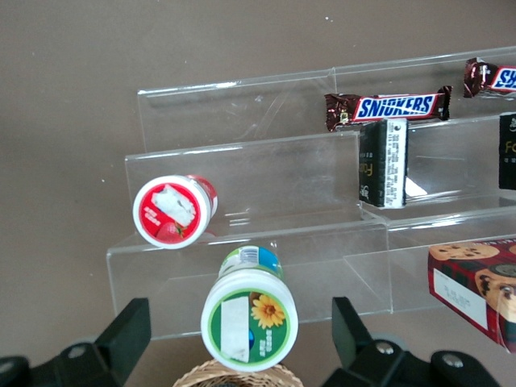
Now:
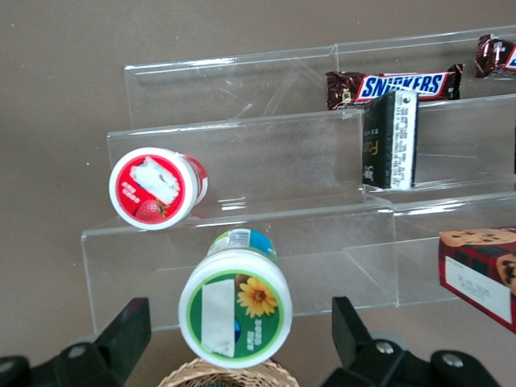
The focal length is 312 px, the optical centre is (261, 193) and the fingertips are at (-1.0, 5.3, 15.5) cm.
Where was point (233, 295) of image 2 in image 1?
[247, 309]
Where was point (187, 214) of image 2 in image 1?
[201, 233]
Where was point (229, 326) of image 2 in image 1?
[244, 336]
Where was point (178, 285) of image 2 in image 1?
[193, 296]
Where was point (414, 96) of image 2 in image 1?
[404, 124]
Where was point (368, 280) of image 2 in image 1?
[365, 290]
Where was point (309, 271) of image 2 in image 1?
[311, 282]
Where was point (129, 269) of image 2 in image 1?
[149, 282]
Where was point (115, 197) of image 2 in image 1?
[138, 220]
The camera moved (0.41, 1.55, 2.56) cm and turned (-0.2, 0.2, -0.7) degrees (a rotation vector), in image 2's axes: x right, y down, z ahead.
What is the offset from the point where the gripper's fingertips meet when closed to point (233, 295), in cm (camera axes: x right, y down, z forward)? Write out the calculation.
In image 1: (247, 309)
Lens distortion: small
With the camera's turn undone = (247, 309) rotated by (0.2, -0.2, 0.7) degrees = (245, 308)
Disparity in y = 308 - 295 = 13 px
Pixels from centre = 308 - 193 = 115 px
Depth = (focal length * move down - pixels from centre * move ahead) / disparity = (312 * 1.55 - 115 * 2.56) / 13 = (483.6 - 294.4) / 13 = 189.2 / 13 = 14.6 cm
Right of the camera = (x - centre x) * depth / focal length = (233 - 261) * 14.6 / 312 = -1.3 cm
Down from the camera = (y - centre y) * depth / focal length = (295 - 193) * 14.6 / 312 = 4.8 cm
Offset = (right, down, depth) - fingertips = (-1.3, 4.8, 14.6) - (-1.0, 5.3, 15.5) = (-0.3, -0.5, -0.9) cm
Is that point where the fingertips would close? yes
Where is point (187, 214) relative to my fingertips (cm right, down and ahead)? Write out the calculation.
In image 1: (201, 233)
Lens distortion: small
With the camera's turn undone = (201, 233) rotated by (0.2, -0.2, 0.7) degrees = (199, 231)
Disparity in y = 231 - 214 = 17 px
Pixels from centre = 231 - 193 = 38 px
Depth = (focal length * move down - pixels from centre * move ahead) / disparity = (312 * 1.55 - 38 * 2.56) / 17 = (483.6 - 97.28) / 17 = 386.32 / 17 = 22.7 cm
Right of the camera = (x - centre x) * depth / focal length = (187 - 261) * 22.7 / 312 = -5.4 cm
Down from the camera = (y - centre y) * depth / focal length = (214 - 193) * 22.7 / 312 = 1.5 cm
Offset = (right, down, depth) - fingertips = (-5.4, 1.5, 22.7) - (-1.0, 5.3, 15.5) = (-4.4, -3.8, 7.2) cm
Is that point where the fingertips would close? no
